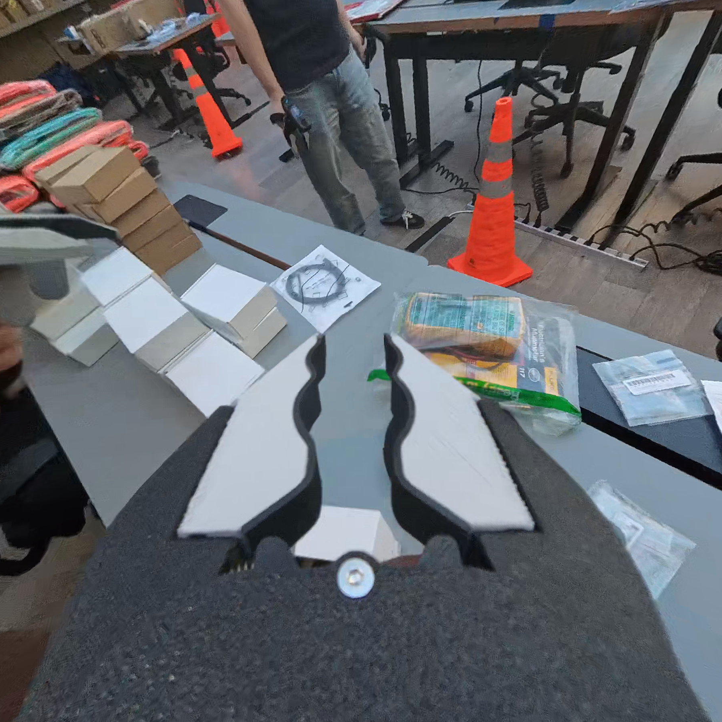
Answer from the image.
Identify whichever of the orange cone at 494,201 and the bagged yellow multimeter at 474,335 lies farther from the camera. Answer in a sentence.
Of the orange cone at 494,201 and the bagged yellow multimeter at 474,335, the one farther from the camera is the orange cone.
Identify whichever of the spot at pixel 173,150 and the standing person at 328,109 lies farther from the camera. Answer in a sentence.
Of the spot at pixel 173,150 and the standing person at 328,109, the one farther from the camera is the spot at pixel 173,150.
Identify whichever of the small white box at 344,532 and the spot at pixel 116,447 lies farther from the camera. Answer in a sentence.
Of the small white box at 344,532 and the spot at pixel 116,447, the one farther from the camera is the spot at pixel 116,447.
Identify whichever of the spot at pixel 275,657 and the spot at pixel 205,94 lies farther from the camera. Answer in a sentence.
Of the spot at pixel 275,657 and the spot at pixel 205,94, the one farther from the camera is the spot at pixel 205,94.
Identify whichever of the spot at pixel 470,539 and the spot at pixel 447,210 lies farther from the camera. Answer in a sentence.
Of the spot at pixel 470,539 and the spot at pixel 447,210, the one farther from the camera is the spot at pixel 447,210.
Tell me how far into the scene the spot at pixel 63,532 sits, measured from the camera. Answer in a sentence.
From the viewpoint of this photo, the spot at pixel 63,532 is 76.6 centimeters away.
